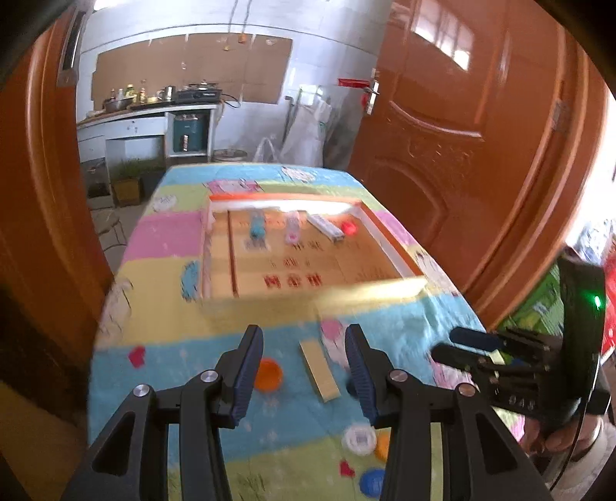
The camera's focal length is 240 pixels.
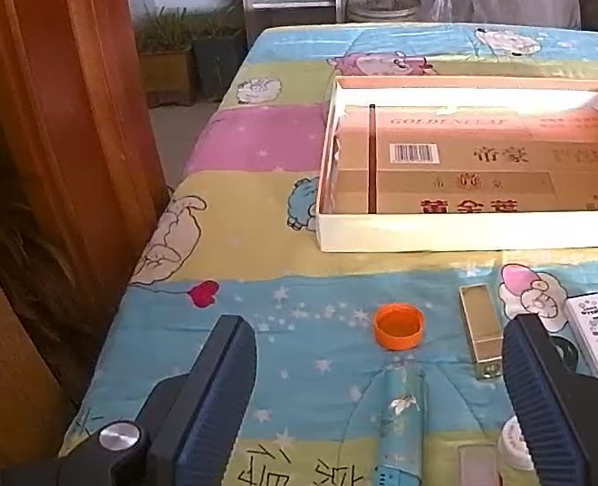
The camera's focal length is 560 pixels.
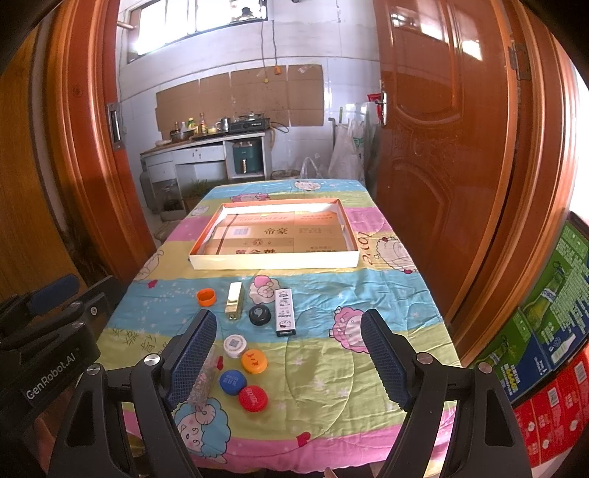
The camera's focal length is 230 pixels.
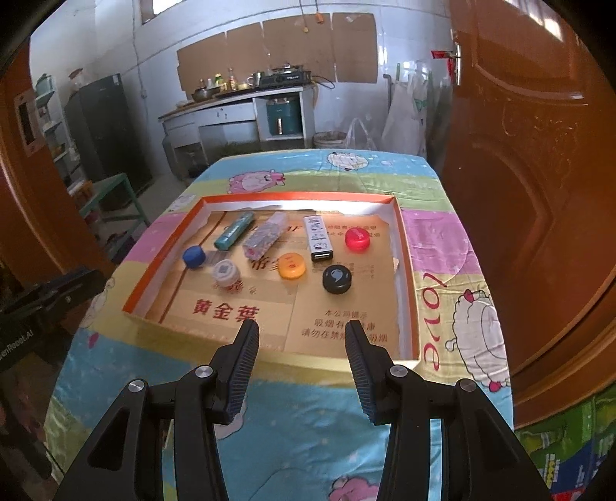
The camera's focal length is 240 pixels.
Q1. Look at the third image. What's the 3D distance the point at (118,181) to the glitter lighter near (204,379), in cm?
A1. 37.6

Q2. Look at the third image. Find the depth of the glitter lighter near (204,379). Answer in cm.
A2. 21.5

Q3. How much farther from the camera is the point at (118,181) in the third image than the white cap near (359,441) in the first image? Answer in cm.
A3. 16.4

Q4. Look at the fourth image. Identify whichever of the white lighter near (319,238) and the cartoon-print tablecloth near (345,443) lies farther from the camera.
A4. white lighter

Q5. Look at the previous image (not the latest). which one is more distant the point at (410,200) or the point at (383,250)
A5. point at (410,200)

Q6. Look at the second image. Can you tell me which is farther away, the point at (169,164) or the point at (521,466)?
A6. point at (169,164)

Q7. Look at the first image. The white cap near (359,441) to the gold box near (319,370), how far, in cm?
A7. 7.7

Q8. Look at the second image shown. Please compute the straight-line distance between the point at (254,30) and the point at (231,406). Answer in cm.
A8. 194.5

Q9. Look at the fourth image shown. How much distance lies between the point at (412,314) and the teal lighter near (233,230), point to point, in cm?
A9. 23.7

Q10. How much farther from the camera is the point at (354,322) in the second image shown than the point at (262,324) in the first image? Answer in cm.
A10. 9.7

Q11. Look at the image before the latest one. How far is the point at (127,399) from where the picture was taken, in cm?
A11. 5.5

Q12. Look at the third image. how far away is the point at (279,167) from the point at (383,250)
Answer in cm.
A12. 199.5

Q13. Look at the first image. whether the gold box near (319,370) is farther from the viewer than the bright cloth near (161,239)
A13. No

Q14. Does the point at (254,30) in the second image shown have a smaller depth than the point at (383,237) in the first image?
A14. No

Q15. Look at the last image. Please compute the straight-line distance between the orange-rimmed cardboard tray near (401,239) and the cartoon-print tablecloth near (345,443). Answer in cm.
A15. 21.3

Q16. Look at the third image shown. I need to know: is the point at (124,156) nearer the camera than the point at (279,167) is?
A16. Yes

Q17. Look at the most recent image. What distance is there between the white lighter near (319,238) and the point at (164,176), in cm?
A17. 285.3

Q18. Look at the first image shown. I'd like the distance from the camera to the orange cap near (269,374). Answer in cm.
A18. 19.9

